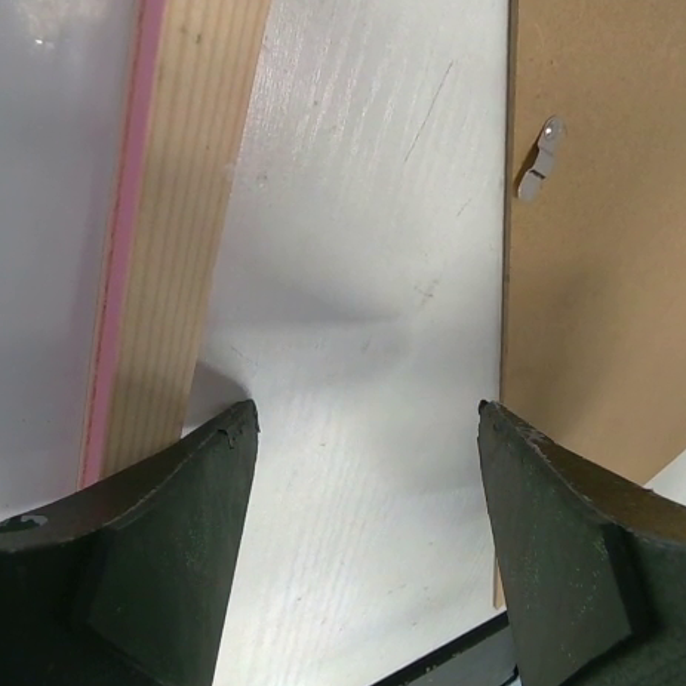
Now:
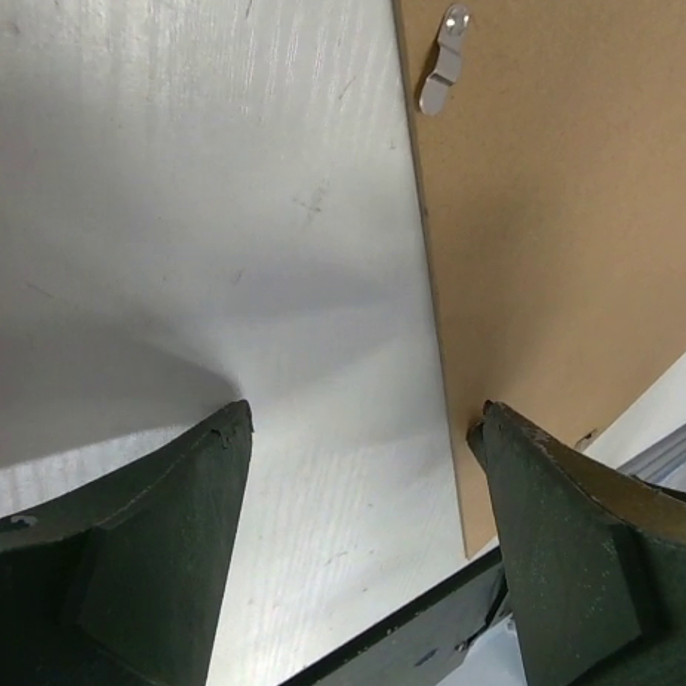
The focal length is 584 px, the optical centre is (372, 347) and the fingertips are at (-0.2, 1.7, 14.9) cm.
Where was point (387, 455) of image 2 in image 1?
[449, 499]
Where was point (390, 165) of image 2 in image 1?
[487, 262]
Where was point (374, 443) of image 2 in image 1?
[440, 489]
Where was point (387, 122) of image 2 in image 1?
[489, 230]
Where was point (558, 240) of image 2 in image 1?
[609, 309]
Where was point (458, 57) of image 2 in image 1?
[551, 157]
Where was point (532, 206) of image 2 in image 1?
[591, 280]
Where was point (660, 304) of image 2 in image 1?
out of view
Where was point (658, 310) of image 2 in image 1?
out of view
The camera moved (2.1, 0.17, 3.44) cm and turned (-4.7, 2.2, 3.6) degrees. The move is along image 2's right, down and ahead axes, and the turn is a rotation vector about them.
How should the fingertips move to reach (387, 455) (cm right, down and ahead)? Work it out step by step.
Match in image 1: (449, 499)
Lens distortion: small
Without the rotation = (449, 499) rotated by (4.7, -2.2, -3.6) degrees = (433, 444)
Shift in x = 433 − 387 = 46 px
Pixels from centre = 433 − 372 = 61 px
Depth = (focal length × move right − pixels from centre × move ahead) / shift = (584 × 2.1 − 61 × 3.44) / 46 = (1226.4 − 209.84) / 46 = 1016.56 / 46 = 22.1 cm
Right of the camera = (x − centre x) × depth / focal length = (387 − 372) × 22.1 / 584 = 0.6 cm
Down from the camera = (y − centre y) × depth / focal length = (455 − 347) × 22.1 / 584 = 4.1 cm
From the fingertips = (right, down, depth) − fingertips = (0.6, 4.1, 22.1) − (-0.2, 1.7, 14.9) = (0.8, 2.4, 7.2) cm
Would the fingertips close on that exact spot? no
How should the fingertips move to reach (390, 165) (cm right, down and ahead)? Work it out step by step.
Match in image 1: (487, 262)
Lens distortion: small
Without the rotation = (487, 262) rotated by (4.7, -2.2, -3.6) degrees = (458, 207)
Shift in x = 458 − 390 = 68 px
Pixels from centre = 458 − 372 = 86 px
Depth = (focal length × move right − pixels from centre × move ahead) / shift = (584 × 2.1 − 86 × 3.44) / 68 = (1226.4 − 295.84) / 68 = 930.56 / 68 = 13.7 cm
Right of the camera = (x − centre x) × depth / focal length = (390 − 372) × 13.7 / 584 = 0.4 cm
Down from the camera = (y − centre y) × depth / focal length = (165 − 347) × 13.7 / 584 = -4.3 cm
From the fingertips = (right, down, depth) − fingertips = (0.4, -4.3, 13.7) − (-0.2, 1.7, 14.9) = (0.6, -6.0, -1.2) cm
Would the fingertips close on that exact spot? no
